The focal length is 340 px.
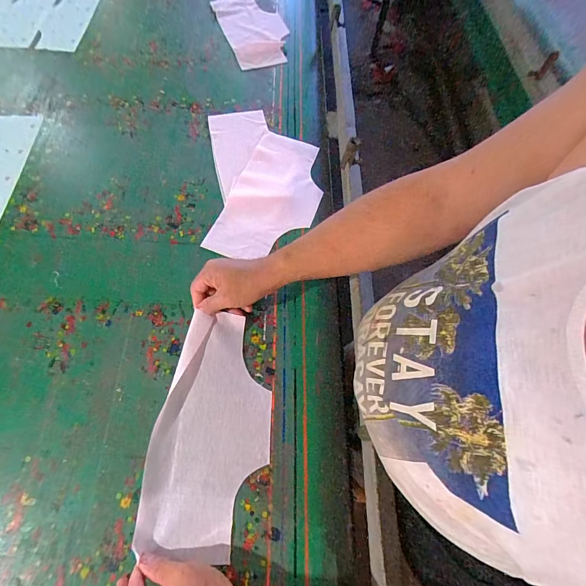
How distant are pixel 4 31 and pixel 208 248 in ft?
2.776

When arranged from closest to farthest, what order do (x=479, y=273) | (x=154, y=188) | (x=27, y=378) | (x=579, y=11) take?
(x=479, y=273) → (x=27, y=378) → (x=154, y=188) → (x=579, y=11)

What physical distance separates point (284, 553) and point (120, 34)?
116.8cm

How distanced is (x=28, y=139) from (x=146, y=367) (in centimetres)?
57.3

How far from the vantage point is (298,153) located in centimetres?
72.4

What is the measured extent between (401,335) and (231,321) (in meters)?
0.257

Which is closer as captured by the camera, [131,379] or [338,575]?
[338,575]

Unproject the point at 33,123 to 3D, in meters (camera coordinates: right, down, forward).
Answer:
(-0.557, -0.361, 0.697)

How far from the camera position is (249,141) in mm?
724

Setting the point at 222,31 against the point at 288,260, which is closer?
the point at 288,260

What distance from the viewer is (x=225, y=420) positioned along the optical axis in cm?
47.9

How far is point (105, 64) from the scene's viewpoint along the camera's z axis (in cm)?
83.3

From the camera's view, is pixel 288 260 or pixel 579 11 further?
pixel 579 11

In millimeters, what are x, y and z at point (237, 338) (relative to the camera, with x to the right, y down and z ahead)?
(-88, 71, 521)

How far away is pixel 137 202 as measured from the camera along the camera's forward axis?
62.9cm

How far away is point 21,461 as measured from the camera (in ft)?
1.397

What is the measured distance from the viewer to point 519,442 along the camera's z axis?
0.250m

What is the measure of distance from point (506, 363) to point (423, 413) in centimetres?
9.1

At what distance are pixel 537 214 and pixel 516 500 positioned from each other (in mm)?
201

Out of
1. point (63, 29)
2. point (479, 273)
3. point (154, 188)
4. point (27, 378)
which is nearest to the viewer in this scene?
point (479, 273)

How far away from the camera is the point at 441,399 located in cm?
31.2

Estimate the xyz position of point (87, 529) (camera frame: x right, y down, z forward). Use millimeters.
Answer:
(-262, 299, 405)

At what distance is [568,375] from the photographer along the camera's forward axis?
229 mm
